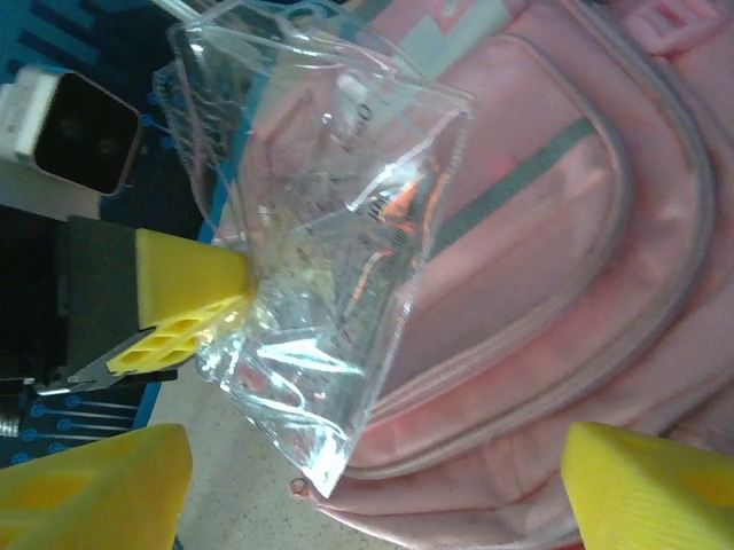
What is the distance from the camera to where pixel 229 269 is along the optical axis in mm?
161

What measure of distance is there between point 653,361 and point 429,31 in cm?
22.7

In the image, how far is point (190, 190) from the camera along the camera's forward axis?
0.754m

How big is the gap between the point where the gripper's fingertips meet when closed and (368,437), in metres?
0.149

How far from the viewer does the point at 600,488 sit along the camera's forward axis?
7.9cm

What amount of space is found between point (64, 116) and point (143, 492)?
165 millimetres

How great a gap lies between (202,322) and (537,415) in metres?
0.138

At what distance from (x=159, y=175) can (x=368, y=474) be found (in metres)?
0.652

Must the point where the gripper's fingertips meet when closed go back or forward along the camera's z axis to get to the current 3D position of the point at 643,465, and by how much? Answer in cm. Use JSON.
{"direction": "back", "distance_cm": 2.3}

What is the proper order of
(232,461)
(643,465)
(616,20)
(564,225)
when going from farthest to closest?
(232,461) → (616,20) → (564,225) → (643,465)

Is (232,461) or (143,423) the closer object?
(232,461)

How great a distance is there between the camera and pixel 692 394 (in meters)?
0.157

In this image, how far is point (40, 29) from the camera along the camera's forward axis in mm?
598

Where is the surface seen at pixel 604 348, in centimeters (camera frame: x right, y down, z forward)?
(9.0, 2.6, 17.0)

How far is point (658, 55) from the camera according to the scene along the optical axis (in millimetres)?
203

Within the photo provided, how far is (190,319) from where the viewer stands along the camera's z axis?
0.507 feet

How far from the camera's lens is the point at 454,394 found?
0.670ft

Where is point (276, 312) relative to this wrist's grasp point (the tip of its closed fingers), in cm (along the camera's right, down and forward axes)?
(-3.5, -2.3, 7.3)

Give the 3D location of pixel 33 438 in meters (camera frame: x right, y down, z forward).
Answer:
(-0.497, 0.236, 0.659)

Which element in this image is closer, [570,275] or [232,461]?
[570,275]

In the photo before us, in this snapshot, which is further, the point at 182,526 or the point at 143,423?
the point at 143,423

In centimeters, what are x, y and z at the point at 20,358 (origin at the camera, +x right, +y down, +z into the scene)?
(-12.3, 2.8, 15.6)

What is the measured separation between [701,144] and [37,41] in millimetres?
764

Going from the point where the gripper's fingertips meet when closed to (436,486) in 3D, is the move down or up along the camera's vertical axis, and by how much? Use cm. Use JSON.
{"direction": "down", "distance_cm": 6.2}

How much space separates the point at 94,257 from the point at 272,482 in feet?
1.077

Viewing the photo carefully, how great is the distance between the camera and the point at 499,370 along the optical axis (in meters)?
0.190

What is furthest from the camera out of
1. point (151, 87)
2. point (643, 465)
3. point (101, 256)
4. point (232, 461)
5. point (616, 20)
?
point (151, 87)
